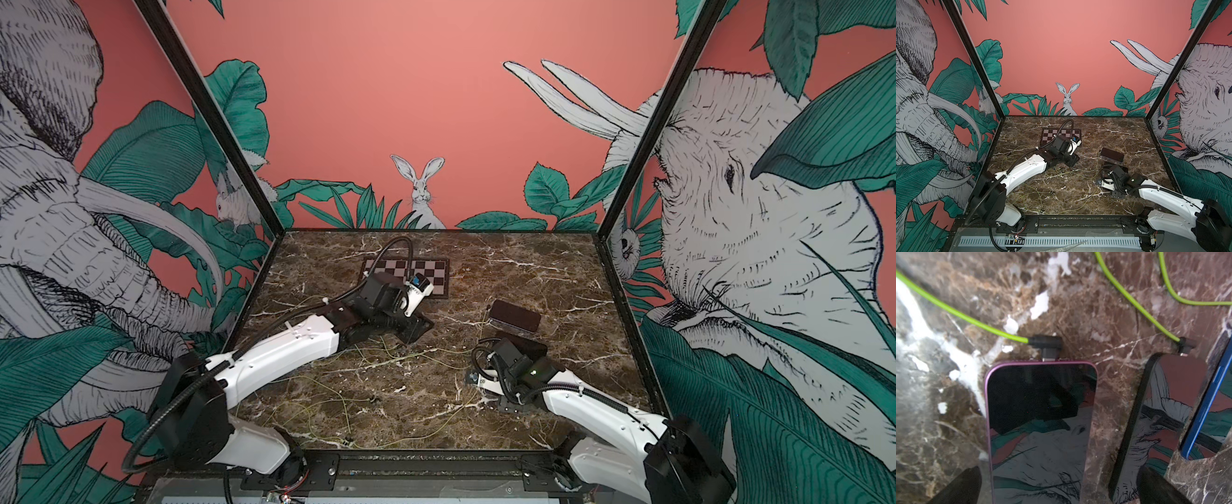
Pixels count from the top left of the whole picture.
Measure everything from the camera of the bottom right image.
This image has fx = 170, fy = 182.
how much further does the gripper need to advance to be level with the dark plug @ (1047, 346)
Approx. 1.2in
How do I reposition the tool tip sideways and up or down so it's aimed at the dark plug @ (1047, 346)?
0.3in left, 2.5in up
